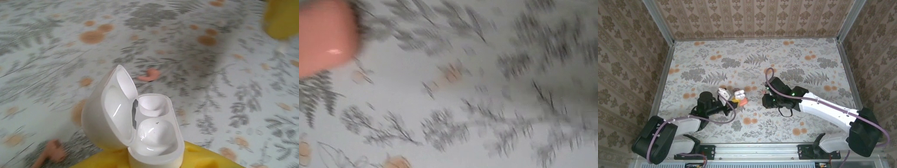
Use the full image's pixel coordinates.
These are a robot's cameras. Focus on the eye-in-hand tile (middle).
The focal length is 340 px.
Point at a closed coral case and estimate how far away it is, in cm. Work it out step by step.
Position in the image: (314, 34)
Edge pixels: (304, 4), (327, 69)
Span in the image = √((327 − 304)² + (69 − 4)²) = 69 px
Real span ≈ 4.4 cm
Depth = focal length × real span ÷ span in the image = 340 × 4.4 ÷ 69 = 21.7 cm
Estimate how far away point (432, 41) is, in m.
0.21
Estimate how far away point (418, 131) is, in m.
0.21
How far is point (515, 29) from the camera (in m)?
0.19
